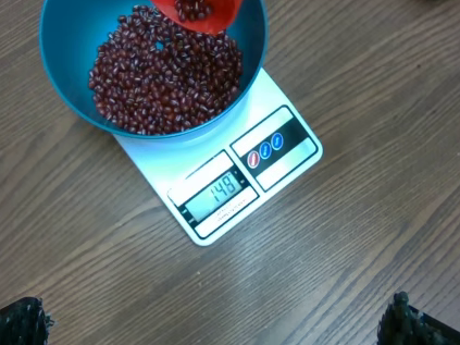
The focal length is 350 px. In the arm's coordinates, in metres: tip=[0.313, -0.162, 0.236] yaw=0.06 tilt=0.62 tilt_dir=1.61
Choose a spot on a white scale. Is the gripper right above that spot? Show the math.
White scale: pixel (245, 172)
Where the gripper would land: (212, 270)
Error right in the picture ~ 0.030 m
Error up in the picture ~ 0.091 m
Picture right, in the arm's axes = (cos(yaw), sin(yaw)) = (cos(0.06), sin(0.06)) = (0.998, 0.060)
Picture up, in the arm's axes = (-sin(yaw), cos(yaw)) = (-0.060, 0.998)
Move = error right * picture right + error up * picture up = 0.030 * (0.998, 0.060) + 0.091 * (-0.060, 0.998) = (0.024, 0.093) m
New position = tip + move = (0.313, -0.162) + (0.024, 0.093) = (0.337, -0.069) m
Distance to move = sqrt(0.024**2 + 0.093**2) = 0.096 m
Lined up (within 0.02 m)? 0.096 >= 0.02, so no
